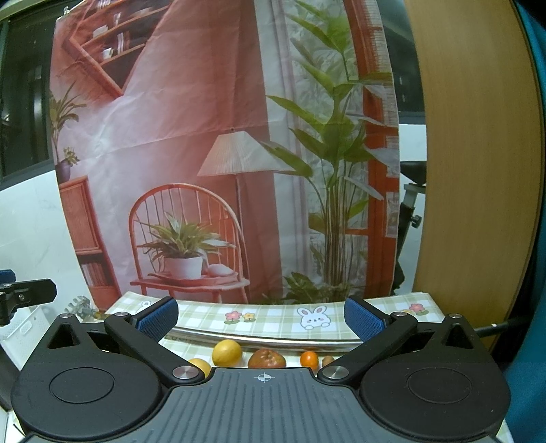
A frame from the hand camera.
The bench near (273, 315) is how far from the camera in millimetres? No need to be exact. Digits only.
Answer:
614
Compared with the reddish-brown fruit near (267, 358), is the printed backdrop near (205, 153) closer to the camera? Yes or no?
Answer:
No.
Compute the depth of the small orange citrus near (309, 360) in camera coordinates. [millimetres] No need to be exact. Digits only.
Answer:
428
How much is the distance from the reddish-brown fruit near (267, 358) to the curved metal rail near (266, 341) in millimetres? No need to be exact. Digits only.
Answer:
77
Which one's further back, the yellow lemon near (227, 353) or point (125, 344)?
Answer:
yellow lemon near (227, 353)
